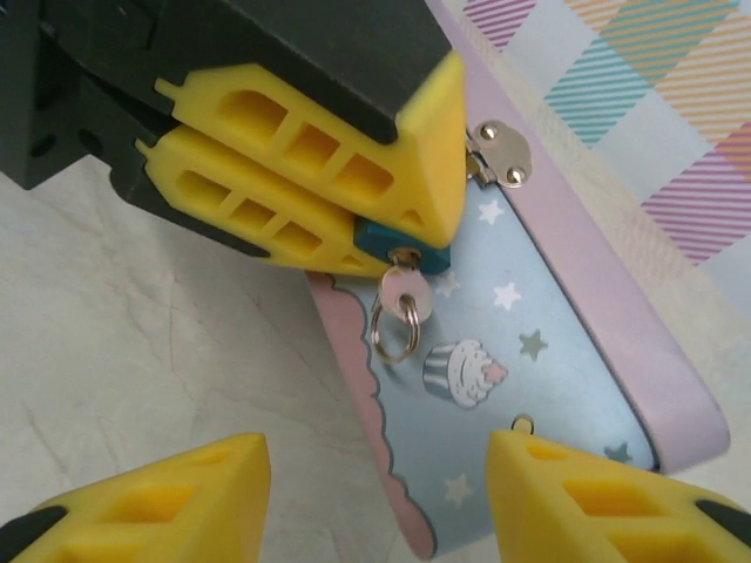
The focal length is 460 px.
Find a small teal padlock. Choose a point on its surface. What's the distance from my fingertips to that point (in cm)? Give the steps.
Where the fingertips would meet: pixel (377, 456), depth ~ 9.3 cm
Small teal padlock: pixel (393, 245), depth ~ 11.0 cm
Forward = object depth - fingertip depth = 11.0 - 9.3 = 1.7 cm
Right of the fingertips ~ 0.4 cm
Down from the fingertips ~ -4.4 cm
Straight-line distance = sqrt(forward**2 + right**2 + down**2) = sqrt(1.7**2 + 0.4**2 + (-4.4)**2) = 4.7 cm
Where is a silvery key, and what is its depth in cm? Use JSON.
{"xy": [411, 290], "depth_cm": 10.9}
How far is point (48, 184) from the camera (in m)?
0.215
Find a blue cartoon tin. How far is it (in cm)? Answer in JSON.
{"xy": [552, 353], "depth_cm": 11.1}
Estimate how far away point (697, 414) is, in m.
0.100
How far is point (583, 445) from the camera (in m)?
0.103
